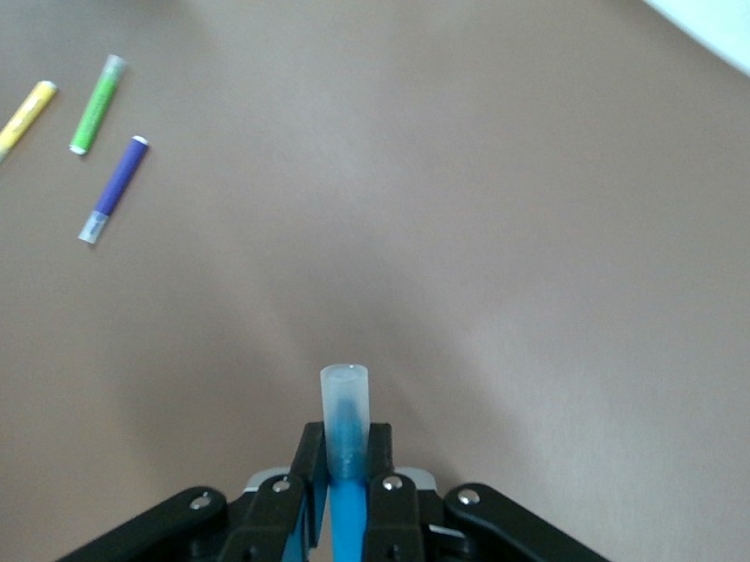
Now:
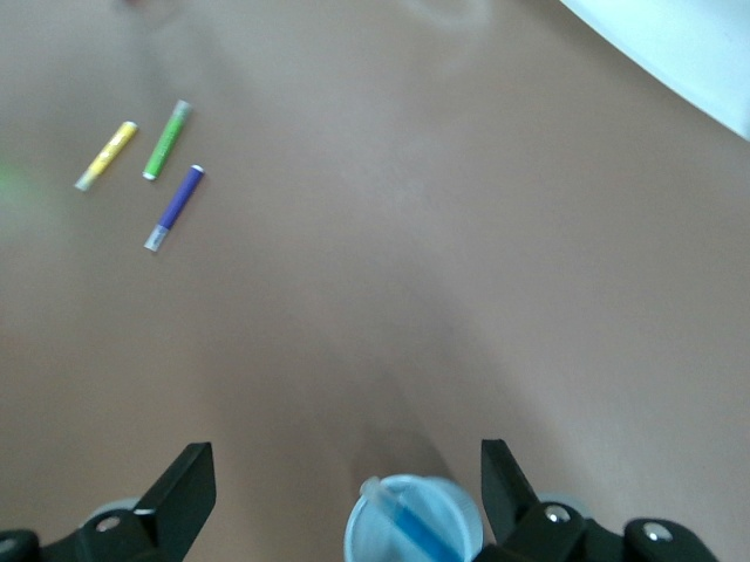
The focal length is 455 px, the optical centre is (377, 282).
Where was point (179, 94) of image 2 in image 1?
[110, 46]
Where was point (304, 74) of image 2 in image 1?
[267, 25]
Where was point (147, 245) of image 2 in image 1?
[81, 236]
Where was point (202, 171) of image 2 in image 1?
[146, 143]
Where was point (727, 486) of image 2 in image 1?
out of view
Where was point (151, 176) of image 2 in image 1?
[80, 149]
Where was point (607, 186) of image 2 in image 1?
[641, 163]
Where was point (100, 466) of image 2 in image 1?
[36, 513]
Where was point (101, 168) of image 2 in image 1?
[12, 139]
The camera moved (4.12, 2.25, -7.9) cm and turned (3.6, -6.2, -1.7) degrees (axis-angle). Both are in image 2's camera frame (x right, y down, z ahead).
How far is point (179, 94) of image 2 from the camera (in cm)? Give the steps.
Match in image 1: (110, 46)
Lens distortion: small
With the camera's turn undone = (110, 46) rotated by (-3.6, 6.2, 1.7) degrees = (185, 86)
Shift in y = 86 - 94 = -8 px, too small to triangulate
Depth by eye: about 70.7 cm
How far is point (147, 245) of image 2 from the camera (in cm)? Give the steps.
Match in image 1: (81, 236)
Lens distortion: small
With the camera's turn undone = (81, 236) rotated by (-3.6, 6.2, 1.7) degrees = (149, 259)
Shift in y = 259 - 245 = 14 px
Pixels from centre = 259 - 282 = -23 px
Depth = (focal length * move down - pixels from centre * move ahead) / shift = (455 * 2.25 - (-23) * (-7.9)) / 14 = (1023.75 - 181.7) / 14 = 842.05 / 14 = 60.1 cm
